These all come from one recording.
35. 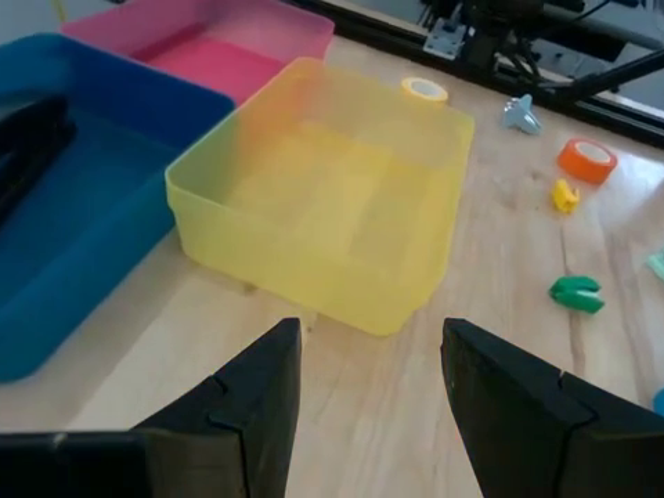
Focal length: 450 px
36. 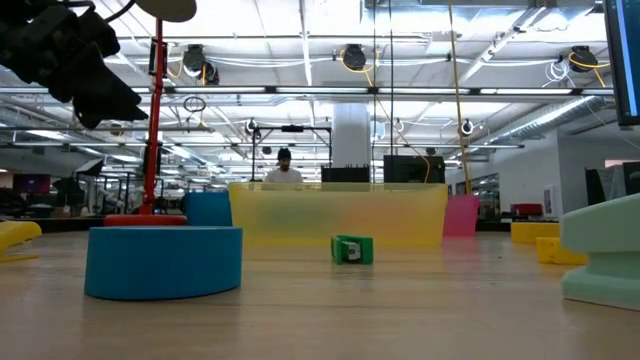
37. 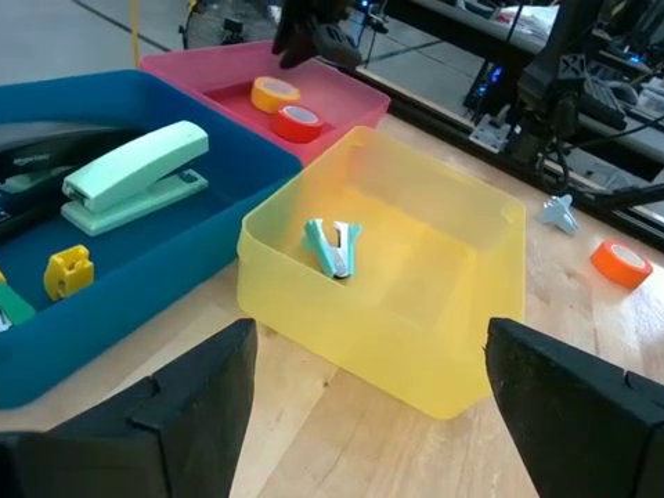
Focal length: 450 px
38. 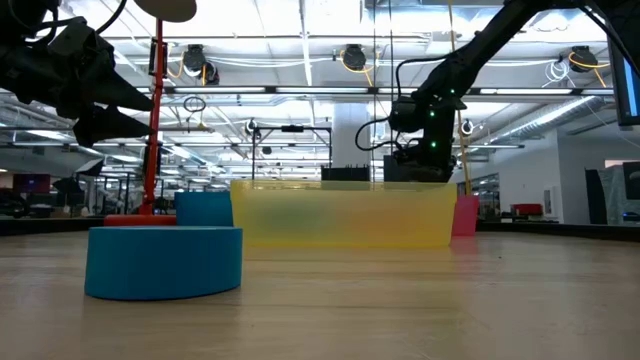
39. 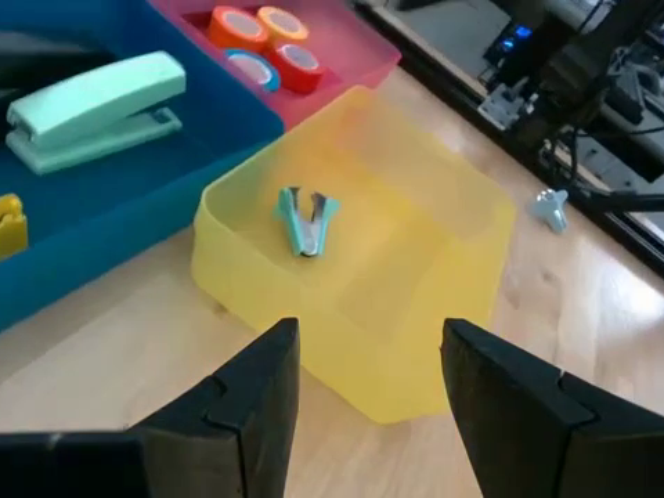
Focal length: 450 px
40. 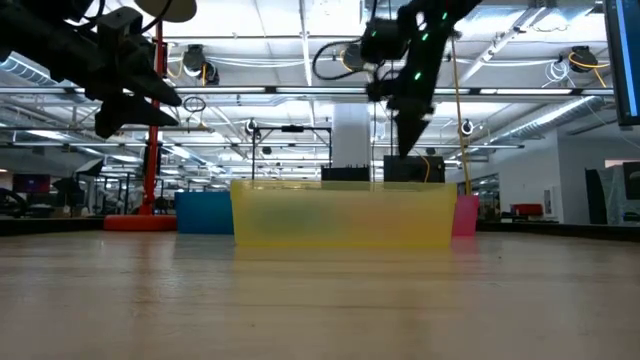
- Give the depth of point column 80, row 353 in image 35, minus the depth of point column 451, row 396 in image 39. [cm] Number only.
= 15.6
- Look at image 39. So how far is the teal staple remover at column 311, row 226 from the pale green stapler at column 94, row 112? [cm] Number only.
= 16.3
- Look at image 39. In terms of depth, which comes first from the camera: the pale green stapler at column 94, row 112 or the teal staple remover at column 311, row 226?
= pale green stapler
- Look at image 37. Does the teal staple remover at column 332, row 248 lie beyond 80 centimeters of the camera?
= No.
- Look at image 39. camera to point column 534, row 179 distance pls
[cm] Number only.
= 65.6
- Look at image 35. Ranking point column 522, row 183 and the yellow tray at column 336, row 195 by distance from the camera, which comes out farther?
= point column 522, row 183
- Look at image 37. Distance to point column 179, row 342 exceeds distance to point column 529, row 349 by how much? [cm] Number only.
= 18.4
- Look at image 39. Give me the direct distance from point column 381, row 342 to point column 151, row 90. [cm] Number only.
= 23.9
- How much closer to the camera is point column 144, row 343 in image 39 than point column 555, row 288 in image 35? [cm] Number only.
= 12.6
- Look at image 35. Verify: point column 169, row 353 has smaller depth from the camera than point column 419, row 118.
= Yes.
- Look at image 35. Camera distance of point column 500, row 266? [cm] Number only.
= 39.0
